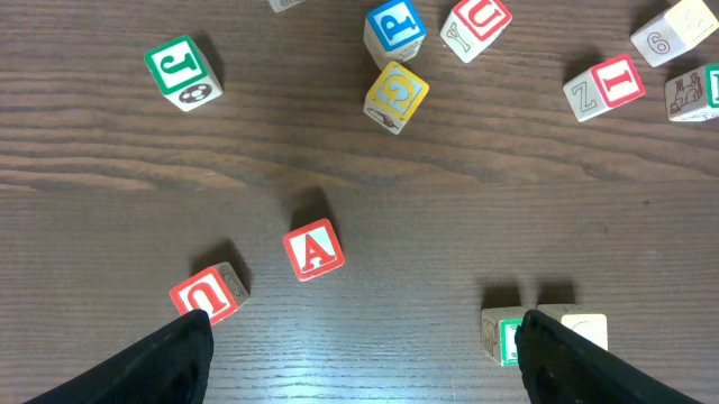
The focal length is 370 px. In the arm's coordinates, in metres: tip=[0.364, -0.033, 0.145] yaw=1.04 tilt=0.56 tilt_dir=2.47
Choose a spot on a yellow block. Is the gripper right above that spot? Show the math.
Yellow block: pixel (685, 18)
Going straight down, the gripper lands at: (341, 274)
Error right in the picture ≈ 0.225 m
Error up in the picture ≈ 0.172 m
Picture right, in the arm's axes = (cos(yaw), sin(yaw)) = (cos(1.04), sin(1.04)) = (0.506, 0.862)
Picture up, in the arm's axes = (-sin(yaw), cos(yaw)) = (-0.862, 0.506)
Move = error right × picture right + error up × picture up = 0.225 × (0.506, 0.862) + 0.172 × (-0.862, 0.506) = (-0.034, 0.281) m
Target = tip + move = (0.364, -0.033) + (-0.034, 0.281) = (0.330, 0.248) m
Length of the move = √((-0.034)² + 0.281²) = 0.283 m
Lined up (within 0.02 m)? 0.283 ≥ 0.02, so no
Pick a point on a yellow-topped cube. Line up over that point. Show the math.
Yellow-topped cube: pixel (398, 91)
Going straight down, the gripper lands at: (341, 274)
Error right in the picture ≈ 0.033 m
Error up in the picture ≈ 0.116 m
Picture right, in the arm's axes = (cos(yaw), sin(yaw)) = (cos(1.04), sin(1.04)) = (0.506, 0.862)
Picture up, in the arm's axes = (-sin(yaw), cos(yaw)) = (-0.862, 0.506)
Move = error right × picture right + error up × picture up = 0.033 × (0.506, 0.862) + 0.116 × (-0.862, 0.506) = (-0.083, 0.087) m
Target = tip + move = (0.364, -0.033) + (-0.083, 0.087) = (0.281, 0.054) m
Length of the move = √((-0.083)² + 0.087²) = 0.120 m
Lined up before moving (within 0.02 m)? 0.120 ≥ 0.02, so no
